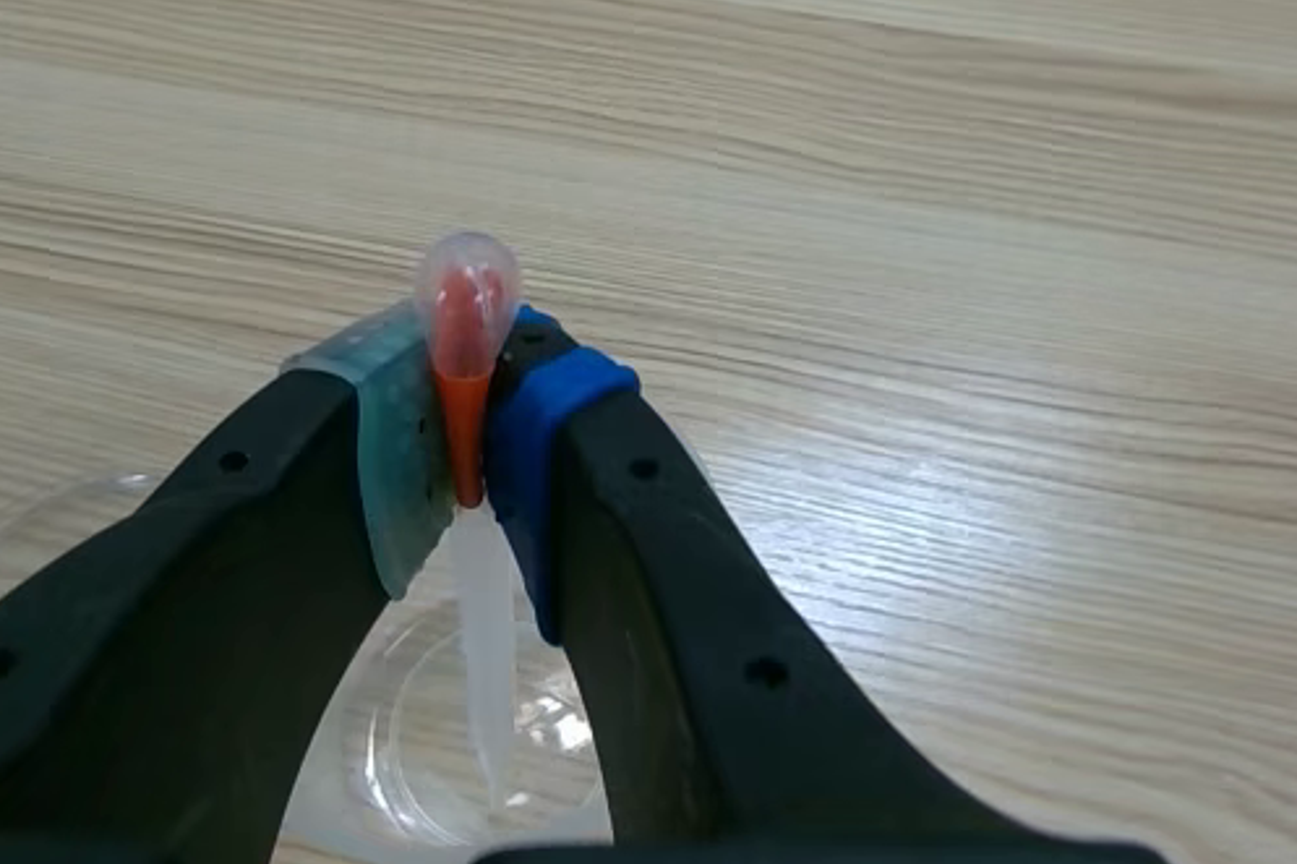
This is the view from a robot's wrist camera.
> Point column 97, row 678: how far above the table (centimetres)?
16.4 cm.
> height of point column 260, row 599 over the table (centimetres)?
14.7 cm.
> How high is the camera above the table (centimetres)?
22.9 cm.
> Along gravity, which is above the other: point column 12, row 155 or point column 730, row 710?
Point column 730, row 710.
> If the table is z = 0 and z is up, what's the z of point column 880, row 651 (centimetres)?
0.0 cm.
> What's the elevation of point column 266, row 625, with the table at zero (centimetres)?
14.5 cm.
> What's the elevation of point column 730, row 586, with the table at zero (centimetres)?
15.8 cm.
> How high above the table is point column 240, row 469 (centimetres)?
15.1 cm.
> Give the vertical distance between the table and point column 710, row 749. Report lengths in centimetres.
16.6 cm.
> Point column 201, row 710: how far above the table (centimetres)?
15.0 cm.
